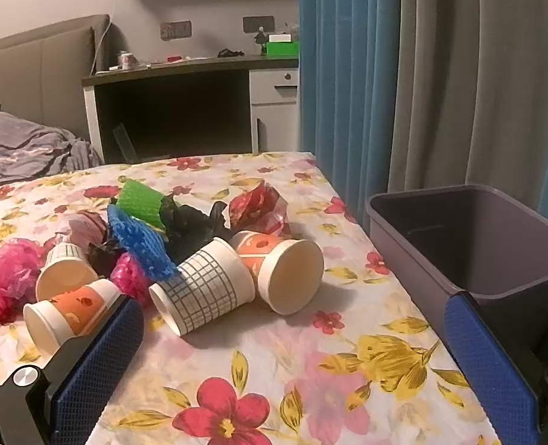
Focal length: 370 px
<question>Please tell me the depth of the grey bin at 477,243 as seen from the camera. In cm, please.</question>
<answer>51.5 cm</answer>
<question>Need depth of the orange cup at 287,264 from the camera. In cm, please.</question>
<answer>31.3 cm</answer>
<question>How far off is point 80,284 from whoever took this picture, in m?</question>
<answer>0.305 m</answer>
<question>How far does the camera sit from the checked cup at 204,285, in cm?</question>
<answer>29.8 cm</answer>
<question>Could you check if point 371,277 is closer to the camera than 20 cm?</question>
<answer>nope</answer>
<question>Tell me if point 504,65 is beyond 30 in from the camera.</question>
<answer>nope</answer>
